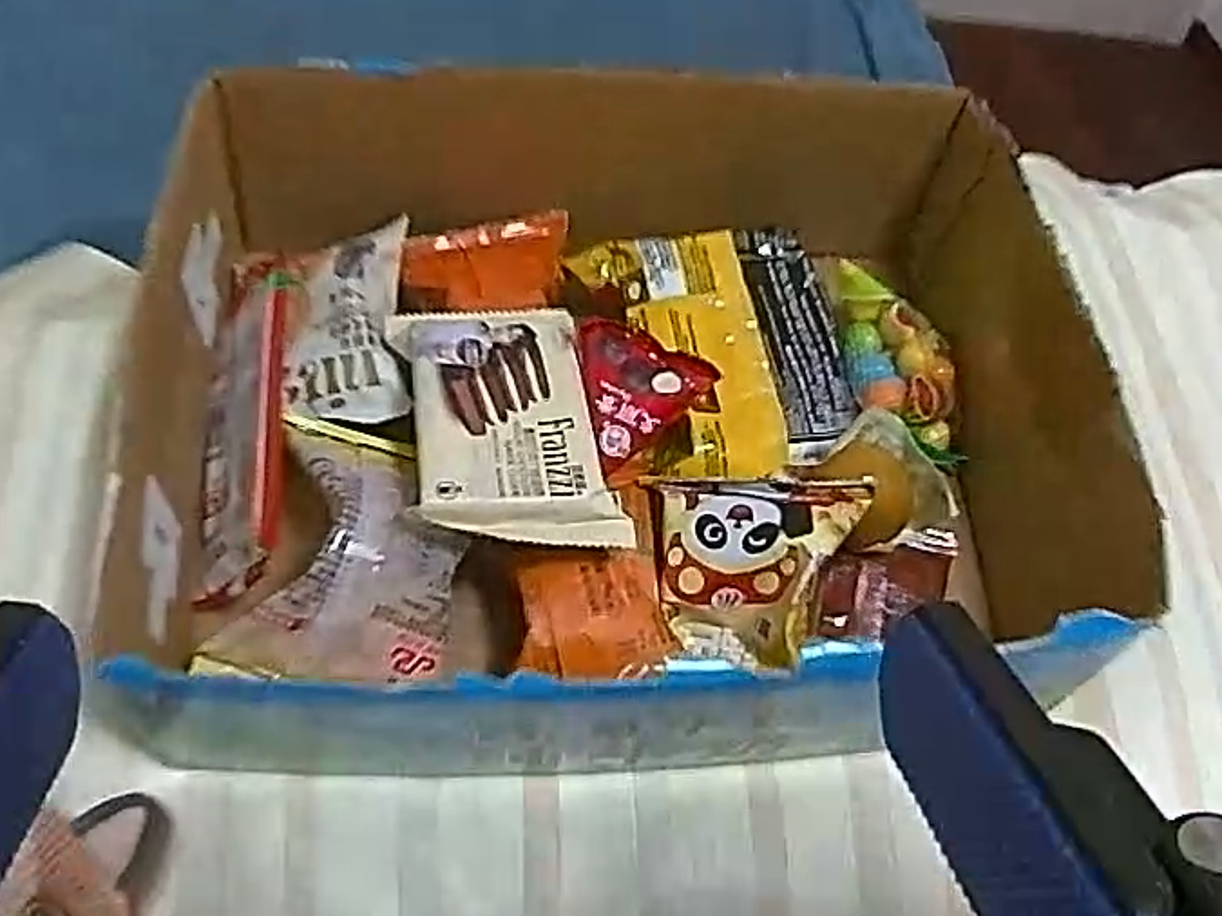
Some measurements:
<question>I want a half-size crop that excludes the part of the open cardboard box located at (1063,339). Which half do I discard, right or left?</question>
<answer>right</answer>
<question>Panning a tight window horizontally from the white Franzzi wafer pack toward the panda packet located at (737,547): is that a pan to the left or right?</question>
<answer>right</answer>
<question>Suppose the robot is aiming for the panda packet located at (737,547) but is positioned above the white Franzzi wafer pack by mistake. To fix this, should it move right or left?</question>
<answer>right</answer>
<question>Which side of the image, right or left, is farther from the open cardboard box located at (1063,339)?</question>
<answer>left</answer>
